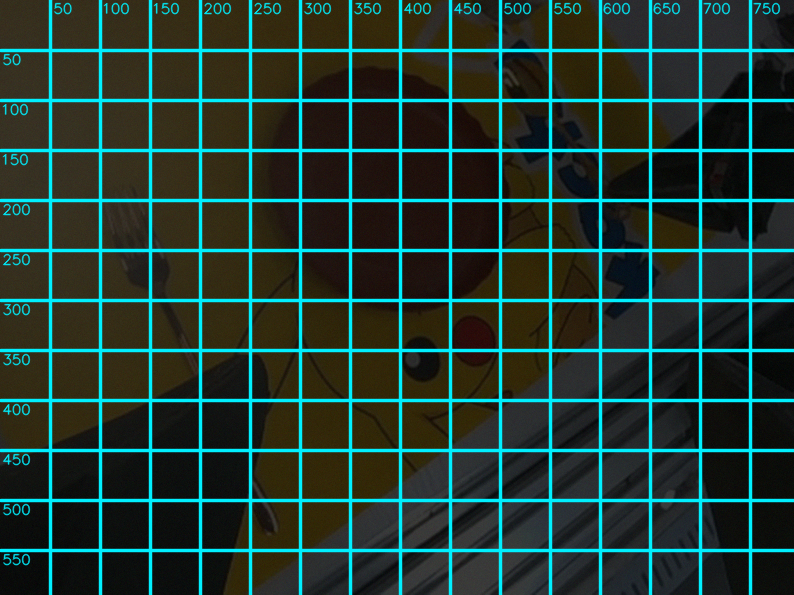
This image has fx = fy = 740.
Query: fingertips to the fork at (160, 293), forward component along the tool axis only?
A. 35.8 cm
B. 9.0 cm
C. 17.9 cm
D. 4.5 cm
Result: C. 17.9 cm
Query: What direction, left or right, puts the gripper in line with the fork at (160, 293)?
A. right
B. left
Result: B. left
